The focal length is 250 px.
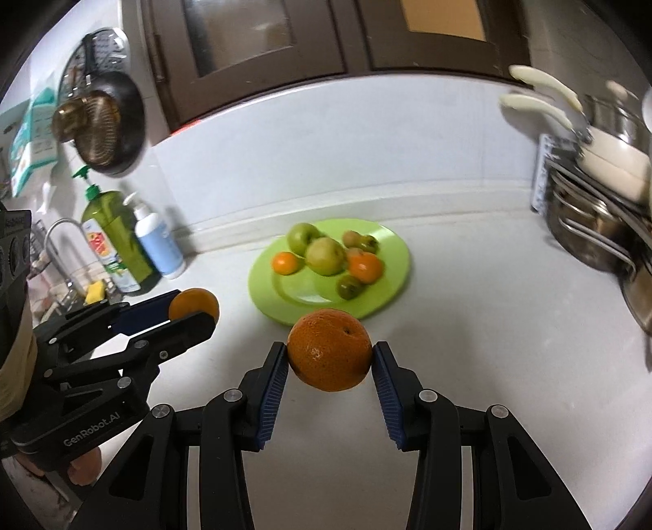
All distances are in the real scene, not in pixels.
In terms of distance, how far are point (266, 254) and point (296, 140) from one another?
0.190 meters

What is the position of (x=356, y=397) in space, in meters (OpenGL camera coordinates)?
(0.025, -0.109, -0.215)

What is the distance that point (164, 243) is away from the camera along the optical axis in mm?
390

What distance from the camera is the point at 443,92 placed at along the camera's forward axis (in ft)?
0.926

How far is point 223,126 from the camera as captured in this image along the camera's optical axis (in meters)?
0.332

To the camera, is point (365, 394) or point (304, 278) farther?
point (304, 278)

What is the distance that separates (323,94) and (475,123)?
25.6cm

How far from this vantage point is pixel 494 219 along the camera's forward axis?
0.381 meters

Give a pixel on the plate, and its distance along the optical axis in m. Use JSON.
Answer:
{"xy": [302, 298], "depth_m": 0.320}

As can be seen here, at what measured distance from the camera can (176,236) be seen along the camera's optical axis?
1.542 feet

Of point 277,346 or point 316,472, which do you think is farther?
point 316,472

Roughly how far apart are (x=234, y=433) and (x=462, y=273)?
321mm

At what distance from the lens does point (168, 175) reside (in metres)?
0.382

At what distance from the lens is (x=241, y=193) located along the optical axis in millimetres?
419

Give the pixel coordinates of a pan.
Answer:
[106, 122]

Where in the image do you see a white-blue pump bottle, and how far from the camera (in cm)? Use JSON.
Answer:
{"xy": [157, 241], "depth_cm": 37.8}

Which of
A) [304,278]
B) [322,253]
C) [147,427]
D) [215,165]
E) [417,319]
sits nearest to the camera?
[147,427]

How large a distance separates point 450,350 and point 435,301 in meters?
0.070

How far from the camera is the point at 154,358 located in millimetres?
95

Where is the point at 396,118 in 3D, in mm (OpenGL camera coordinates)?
(105, 254, -323)

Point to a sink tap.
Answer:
[48,239]

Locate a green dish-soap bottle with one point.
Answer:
(110, 228)
